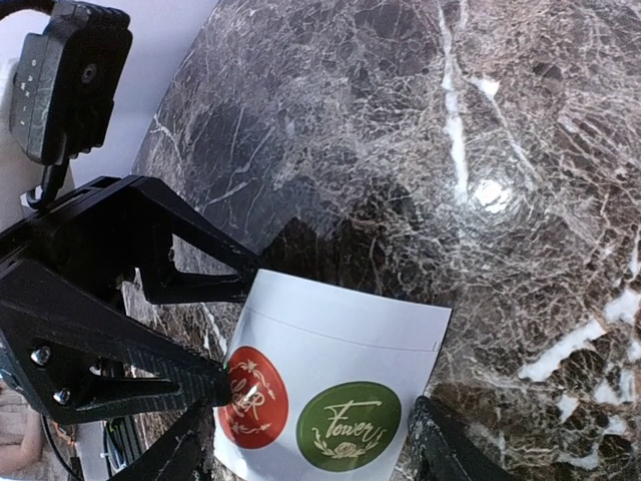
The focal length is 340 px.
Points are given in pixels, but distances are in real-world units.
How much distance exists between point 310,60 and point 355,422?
6.58 inches

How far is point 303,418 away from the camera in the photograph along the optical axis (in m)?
0.09

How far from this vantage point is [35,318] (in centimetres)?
7.6

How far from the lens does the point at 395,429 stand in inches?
3.60

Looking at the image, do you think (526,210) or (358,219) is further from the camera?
(358,219)

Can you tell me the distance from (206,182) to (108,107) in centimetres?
11.5

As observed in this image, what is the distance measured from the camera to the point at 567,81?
76 mm

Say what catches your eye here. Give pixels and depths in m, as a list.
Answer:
- green sticker [349,426]: 0.088 m
- strip [341,331]: 0.092 m

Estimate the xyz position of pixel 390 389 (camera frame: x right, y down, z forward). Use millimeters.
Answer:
(23, 43, 91)

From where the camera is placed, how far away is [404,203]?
0.11 m

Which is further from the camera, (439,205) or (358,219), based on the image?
(358,219)

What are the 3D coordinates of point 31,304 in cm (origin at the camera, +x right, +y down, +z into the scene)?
(-8.1, 1.8, 7.6)

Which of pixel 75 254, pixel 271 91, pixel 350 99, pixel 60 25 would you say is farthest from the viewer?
pixel 271 91

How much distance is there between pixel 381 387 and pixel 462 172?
7.0cm

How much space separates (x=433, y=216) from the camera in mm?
105

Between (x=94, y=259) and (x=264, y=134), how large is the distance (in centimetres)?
10.9

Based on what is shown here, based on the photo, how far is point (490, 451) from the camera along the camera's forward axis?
76 millimetres

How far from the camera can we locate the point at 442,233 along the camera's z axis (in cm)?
10.2
